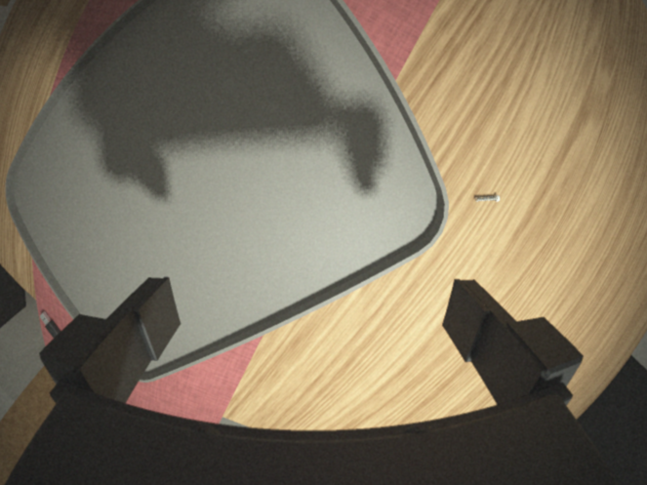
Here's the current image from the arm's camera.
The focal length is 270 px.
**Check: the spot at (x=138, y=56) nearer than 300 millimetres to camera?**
Yes.

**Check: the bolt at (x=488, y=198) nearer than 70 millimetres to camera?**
No.

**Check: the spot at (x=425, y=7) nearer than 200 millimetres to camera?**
Yes.

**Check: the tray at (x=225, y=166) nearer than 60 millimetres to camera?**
No.

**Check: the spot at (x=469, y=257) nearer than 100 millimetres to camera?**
No.

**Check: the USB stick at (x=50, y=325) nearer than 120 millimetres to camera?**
No.

